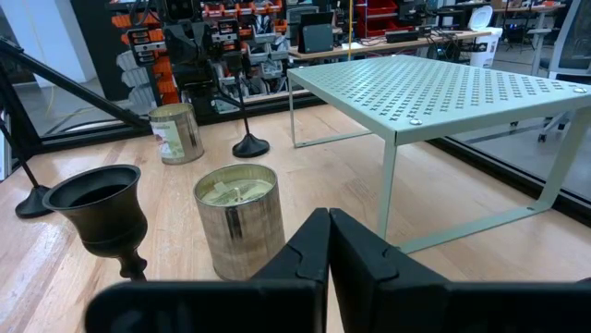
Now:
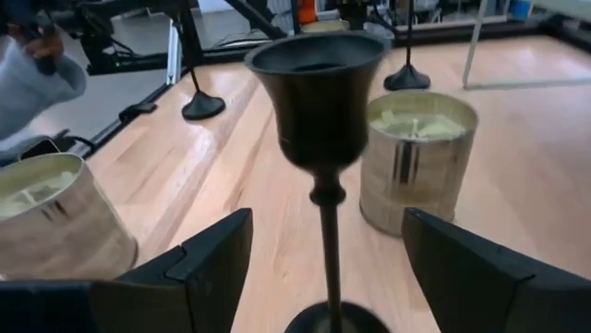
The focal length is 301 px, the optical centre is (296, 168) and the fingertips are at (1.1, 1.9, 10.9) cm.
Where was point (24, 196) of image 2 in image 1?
out of view
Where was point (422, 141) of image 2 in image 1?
[243, 203]
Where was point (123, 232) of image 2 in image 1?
out of view
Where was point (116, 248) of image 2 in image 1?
out of view
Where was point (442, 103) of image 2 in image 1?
[254, 170]
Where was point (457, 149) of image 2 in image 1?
[268, 202]
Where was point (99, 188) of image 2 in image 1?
out of view
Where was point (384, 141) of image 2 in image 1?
[216, 210]
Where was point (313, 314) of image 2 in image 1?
out of view
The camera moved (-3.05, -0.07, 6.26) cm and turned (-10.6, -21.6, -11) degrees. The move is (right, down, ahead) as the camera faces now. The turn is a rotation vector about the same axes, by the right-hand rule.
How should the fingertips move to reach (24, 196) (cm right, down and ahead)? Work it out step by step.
Match in image 1: out of view, so can't triangulate
Depth by eye ≈ 20.2 cm
Right of the camera ≈ -18.5 cm
Down from the camera ≈ 1.9 cm
From the fingertips = (right, down, depth) - fingertips = (-18.5, 1.9, 20.2) - (1.1, 1.9, 10.9) = (-19.6, 0.0, 9.3) cm
Between the fingers? no
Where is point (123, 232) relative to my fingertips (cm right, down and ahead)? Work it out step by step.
Match in image 1: out of view, so can't triangulate
Depth by eye ≈ 24.2 cm
Right of the camera ≈ -14.1 cm
Down from the camera ≈ 5.2 cm
From the fingertips = (right, down, depth) - fingertips = (-14.1, 5.2, 24.2) - (1.1, 1.9, 10.9) = (-15.2, 3.3, 13.3) cm
Between the fingers? no
